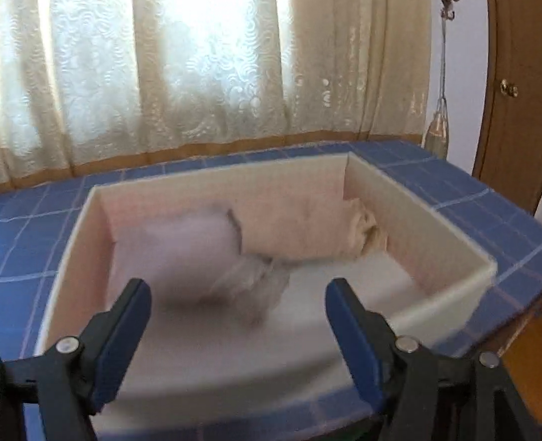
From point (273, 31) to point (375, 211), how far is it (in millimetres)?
412

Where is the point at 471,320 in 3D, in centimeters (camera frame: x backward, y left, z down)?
(-27.1, -22.3, 11.0)

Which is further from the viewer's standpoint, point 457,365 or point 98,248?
point 98,248

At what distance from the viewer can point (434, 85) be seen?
2.464 feet

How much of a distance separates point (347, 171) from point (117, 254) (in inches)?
13.53

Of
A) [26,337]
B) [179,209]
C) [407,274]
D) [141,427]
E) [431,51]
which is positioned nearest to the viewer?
[141,427]

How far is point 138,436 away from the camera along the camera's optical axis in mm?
177

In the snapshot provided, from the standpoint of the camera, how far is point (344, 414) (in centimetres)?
20.6

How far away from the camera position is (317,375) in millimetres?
182

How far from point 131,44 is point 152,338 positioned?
0.52m

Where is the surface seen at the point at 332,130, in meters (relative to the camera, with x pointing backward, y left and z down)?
(-0.714, -0.152, -0.217)

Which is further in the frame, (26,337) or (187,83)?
(187,83)

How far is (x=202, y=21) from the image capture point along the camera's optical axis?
0.49m

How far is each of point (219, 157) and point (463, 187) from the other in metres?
0.54

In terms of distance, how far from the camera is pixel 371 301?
1.015 ft

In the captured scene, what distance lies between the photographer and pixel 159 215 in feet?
1.27

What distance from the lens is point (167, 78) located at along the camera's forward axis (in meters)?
0.53

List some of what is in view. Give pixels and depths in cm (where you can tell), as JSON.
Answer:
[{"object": "white box", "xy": [466, 258], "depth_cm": 25.0}, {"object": "pale pink garment", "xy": [176, 243]}]
